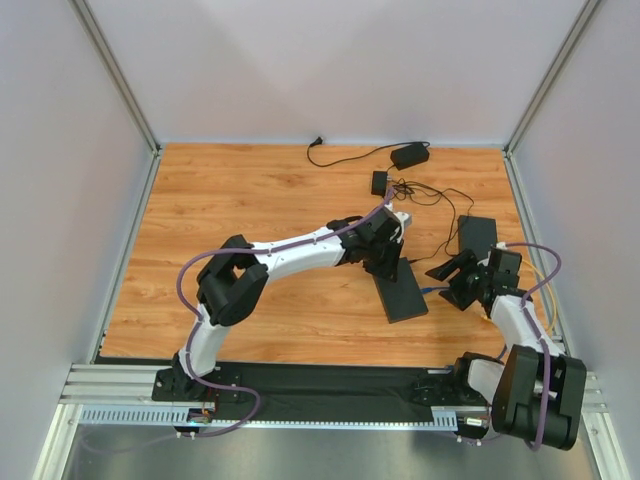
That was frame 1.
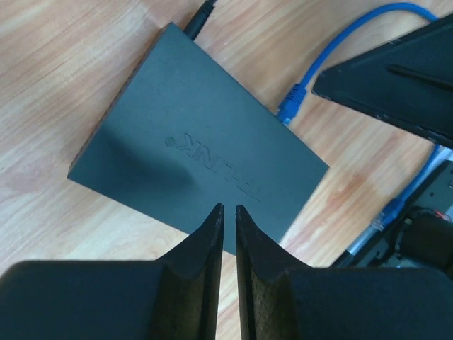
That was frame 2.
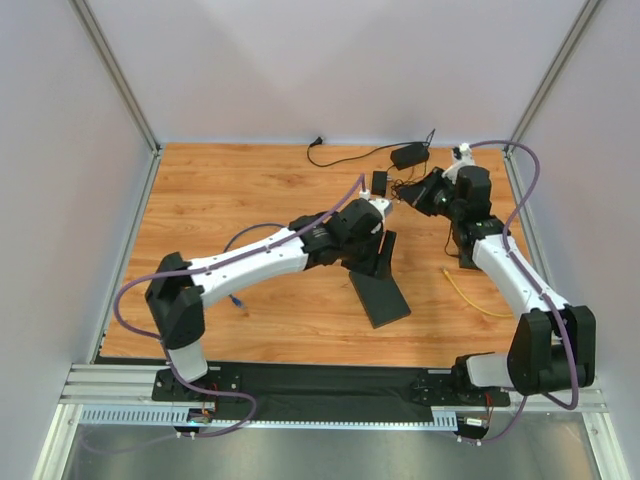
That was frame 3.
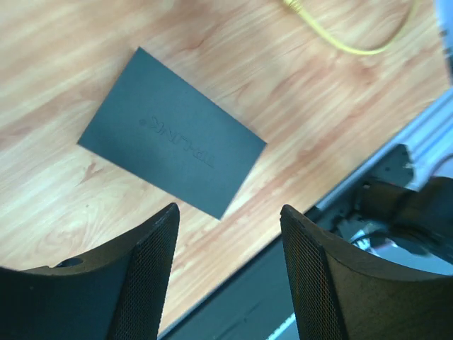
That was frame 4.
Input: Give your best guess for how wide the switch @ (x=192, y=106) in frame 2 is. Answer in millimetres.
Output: 97 mm
